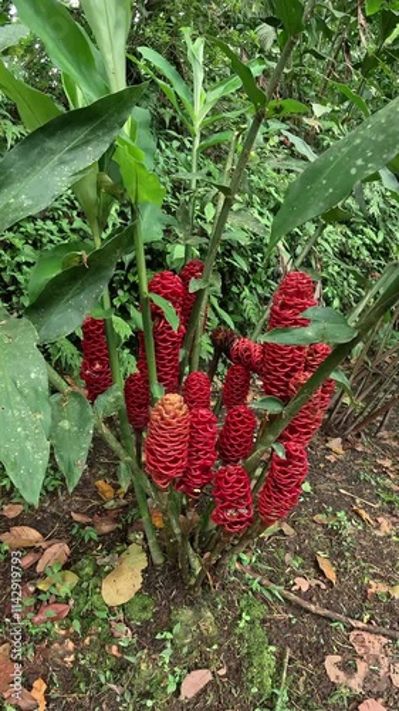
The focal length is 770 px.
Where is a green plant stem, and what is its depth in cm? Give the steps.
Pixel: (145, 307)
Edge pixels: (137, 209), (154, 403)
Size in pixels = sqrt((154 - 137)^2 + (403 - 209)^2) = 195 px
Real size: about 34.1 cm
Depth = focal length * real size / size in pixels = 770 * 34.1 / 195 = 134.7 cm
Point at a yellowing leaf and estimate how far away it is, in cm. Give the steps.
Pixel: (125, 576)
Edge pixels: (110, 605), (141, 548)
Size in pixels = sqrt((141 - 110)^2 + (605 - 548)^2) = 65 px
Real size: about 14.3 cm
Depth = focal length * real size / size in pixels = 770 * 14.3 / 65 = 169.4 cm
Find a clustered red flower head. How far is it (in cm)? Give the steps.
Pixel: (280, 319)
Edge pixels: (274, 396), (298, 272)
Size in pixels = sqrt((298 - 274)^2 + (396 - 272)^2) = 126 px
Real size: about 21.8 cm
Depth = focal length * real size / size in pixels = 770 * 21.8 / 126 = 133.2 cm
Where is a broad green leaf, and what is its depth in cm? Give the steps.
Pixel: (75, 290)
Edge pixels: (39, 334), (129, 229)
Size in pixels = sqrt((129 - 39)^2 + (334 - 229)^2) = 138 px
Real size: about 20.8 cm
Depth = focal length * real size / size in pixels = 770 * 20.8 / 138 = 116.1 cm
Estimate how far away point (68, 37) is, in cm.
107.1
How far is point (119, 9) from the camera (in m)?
1.150
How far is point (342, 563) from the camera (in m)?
1.923
